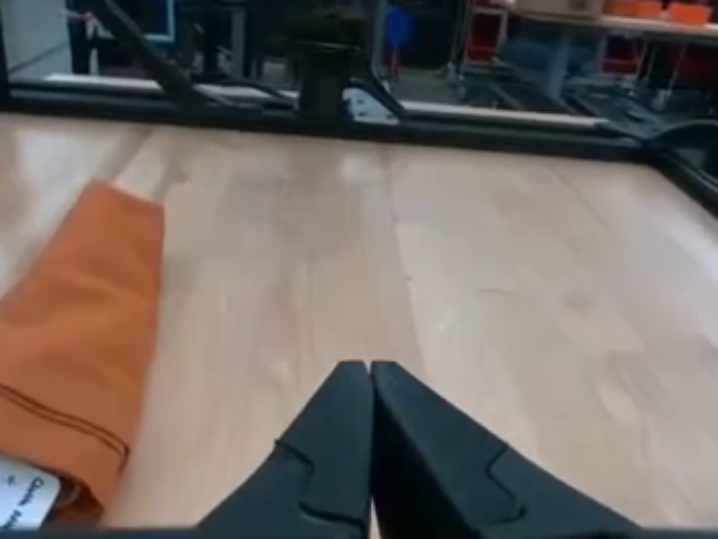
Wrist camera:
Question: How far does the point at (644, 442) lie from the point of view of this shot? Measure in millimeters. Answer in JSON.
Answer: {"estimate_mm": 342}

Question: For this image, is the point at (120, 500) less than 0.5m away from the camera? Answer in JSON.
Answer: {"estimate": true}

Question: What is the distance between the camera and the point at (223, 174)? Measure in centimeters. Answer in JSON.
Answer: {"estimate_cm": 59.3}

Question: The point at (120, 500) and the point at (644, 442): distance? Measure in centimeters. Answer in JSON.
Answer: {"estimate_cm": 25.0}

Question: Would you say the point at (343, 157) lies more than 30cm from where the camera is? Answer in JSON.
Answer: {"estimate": true}

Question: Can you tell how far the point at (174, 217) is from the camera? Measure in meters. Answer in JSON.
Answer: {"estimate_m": 0.504}

